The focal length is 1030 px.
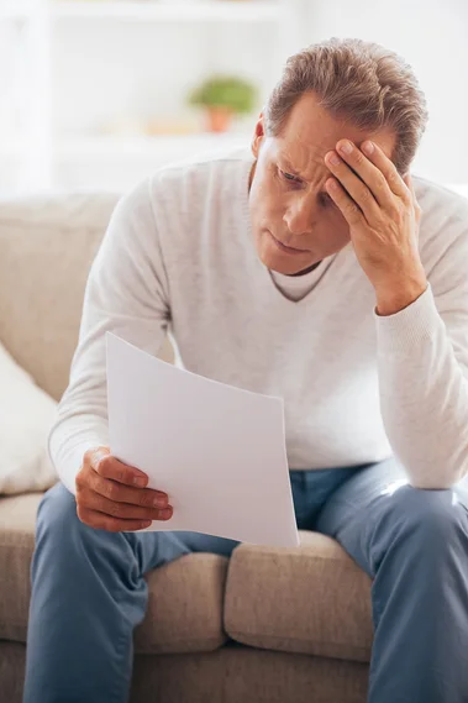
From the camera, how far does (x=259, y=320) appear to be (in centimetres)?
156

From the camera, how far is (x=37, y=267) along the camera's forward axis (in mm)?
2005

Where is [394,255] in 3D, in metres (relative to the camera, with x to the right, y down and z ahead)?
(0.21, -0.12, 1.33)

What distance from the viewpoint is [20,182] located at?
12.1ft

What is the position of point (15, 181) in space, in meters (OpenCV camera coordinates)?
(-0.78, -0.61, 3.67)

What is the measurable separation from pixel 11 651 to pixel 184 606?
0.97ft

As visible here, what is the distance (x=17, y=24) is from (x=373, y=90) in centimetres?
280

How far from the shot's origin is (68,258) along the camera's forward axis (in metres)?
2.00

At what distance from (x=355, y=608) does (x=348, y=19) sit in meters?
2.65

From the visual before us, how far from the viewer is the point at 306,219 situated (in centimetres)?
132

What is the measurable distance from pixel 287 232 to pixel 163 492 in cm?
38

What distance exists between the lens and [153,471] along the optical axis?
125 centimetres

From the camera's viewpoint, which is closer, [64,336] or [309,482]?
[309,482]

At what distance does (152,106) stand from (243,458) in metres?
2.98

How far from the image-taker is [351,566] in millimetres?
1479

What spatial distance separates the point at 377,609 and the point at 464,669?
0.14 metres

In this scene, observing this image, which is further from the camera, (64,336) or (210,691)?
(64,336)

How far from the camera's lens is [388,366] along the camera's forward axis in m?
1.37

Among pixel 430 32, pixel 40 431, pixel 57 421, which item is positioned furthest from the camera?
pixel 430 32

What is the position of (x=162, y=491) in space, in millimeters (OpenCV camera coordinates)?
(-89, 173, 1271)

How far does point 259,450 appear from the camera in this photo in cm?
120

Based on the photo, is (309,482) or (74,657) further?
(309,482)

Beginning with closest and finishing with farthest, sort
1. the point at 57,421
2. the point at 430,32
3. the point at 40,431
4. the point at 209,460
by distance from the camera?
1. the point at 209,460
2. the point at 57,421
3. the point at 40,431
4. the point at 430,32
